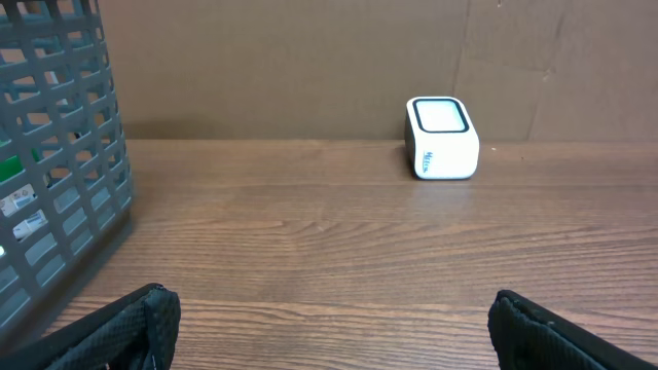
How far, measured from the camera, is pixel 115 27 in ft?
1.884

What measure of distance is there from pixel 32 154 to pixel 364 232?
12.01 inches

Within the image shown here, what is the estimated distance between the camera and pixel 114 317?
0.072 meters

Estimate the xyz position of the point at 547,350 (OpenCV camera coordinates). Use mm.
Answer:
(47, 36, 72)

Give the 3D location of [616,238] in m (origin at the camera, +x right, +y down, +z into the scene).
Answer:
(0.318, 0.059, 0.367)

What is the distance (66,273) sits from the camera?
0.288m

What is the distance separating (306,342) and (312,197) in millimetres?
215

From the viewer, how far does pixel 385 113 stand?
606mm

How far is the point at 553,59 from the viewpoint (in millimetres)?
536

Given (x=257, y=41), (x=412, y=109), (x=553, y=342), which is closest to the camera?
(x=553, y=342)

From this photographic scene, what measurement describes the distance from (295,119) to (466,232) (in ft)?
1.231

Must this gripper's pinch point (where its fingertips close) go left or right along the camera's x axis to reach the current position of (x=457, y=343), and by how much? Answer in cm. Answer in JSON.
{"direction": "right", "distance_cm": 10.2}

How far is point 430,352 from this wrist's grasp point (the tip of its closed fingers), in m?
0.205

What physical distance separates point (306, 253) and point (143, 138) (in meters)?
0.509

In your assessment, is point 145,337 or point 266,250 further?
point 266,250

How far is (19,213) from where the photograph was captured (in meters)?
0.233

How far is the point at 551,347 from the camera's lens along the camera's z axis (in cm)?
7.1

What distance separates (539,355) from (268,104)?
59.7 centimetres

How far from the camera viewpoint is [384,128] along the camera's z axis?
24.43 inches

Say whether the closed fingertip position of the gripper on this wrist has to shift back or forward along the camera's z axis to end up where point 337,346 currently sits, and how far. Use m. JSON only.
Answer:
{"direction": "forward", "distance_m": 0.169}

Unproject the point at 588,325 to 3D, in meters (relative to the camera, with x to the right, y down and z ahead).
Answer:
(0.216, 0.116, 0.276)

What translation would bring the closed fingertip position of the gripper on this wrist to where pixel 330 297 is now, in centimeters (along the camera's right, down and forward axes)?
(0.1, 6.9, 21.2)

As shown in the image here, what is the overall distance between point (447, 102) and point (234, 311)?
428mm

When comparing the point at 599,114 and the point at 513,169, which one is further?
the point at 599,114

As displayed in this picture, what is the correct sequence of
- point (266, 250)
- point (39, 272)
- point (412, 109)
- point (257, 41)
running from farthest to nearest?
point (257, 41) > point (412, 109) > point (266, 250) > point (39, 272)

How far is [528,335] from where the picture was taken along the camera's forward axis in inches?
3.07
